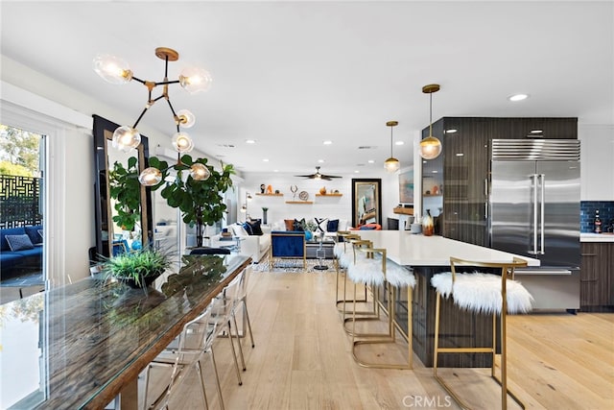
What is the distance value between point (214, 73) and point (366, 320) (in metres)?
2.98

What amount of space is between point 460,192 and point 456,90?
1.37m

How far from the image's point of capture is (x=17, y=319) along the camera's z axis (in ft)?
4.45

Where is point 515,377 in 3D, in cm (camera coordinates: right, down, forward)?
(161, 134, 229)

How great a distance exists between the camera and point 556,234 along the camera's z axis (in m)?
3.60

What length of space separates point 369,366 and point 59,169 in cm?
316

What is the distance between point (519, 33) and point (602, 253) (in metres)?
3.49

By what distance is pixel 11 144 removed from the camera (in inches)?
90.2

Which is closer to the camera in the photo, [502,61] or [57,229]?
[502,61]

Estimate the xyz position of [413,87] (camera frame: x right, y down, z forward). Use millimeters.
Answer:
(934, -1031, 2607)

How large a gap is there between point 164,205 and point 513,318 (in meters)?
5.07

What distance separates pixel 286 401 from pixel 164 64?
99.5 inches

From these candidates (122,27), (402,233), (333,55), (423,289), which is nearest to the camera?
(122,27)

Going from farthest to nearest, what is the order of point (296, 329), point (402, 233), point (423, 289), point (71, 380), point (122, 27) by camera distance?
point (402, 233) → point (296, 329) → point (423, 289) → point (122, 27) → point (71, 380)

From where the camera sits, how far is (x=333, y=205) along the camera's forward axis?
1005cm

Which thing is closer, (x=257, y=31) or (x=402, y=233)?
(x=257, y=31)

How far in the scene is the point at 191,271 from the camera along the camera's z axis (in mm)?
2330

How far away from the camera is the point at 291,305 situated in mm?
3904

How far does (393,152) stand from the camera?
5770mm

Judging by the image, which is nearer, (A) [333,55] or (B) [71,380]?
(B) [71,380]

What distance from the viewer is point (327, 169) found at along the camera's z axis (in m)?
8.84

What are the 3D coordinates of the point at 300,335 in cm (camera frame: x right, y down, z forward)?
(-6, 132, 300)

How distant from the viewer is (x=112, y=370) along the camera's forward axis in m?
0.94
